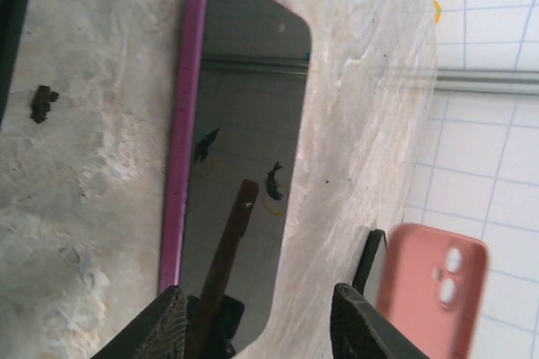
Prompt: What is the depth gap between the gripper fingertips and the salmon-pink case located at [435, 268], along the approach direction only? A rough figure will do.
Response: Approx. 8 cm.

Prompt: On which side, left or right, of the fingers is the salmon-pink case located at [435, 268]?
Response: Right.

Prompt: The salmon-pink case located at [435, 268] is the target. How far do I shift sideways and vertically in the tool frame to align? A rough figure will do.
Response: Right: 9 cm; down: 5 cm.

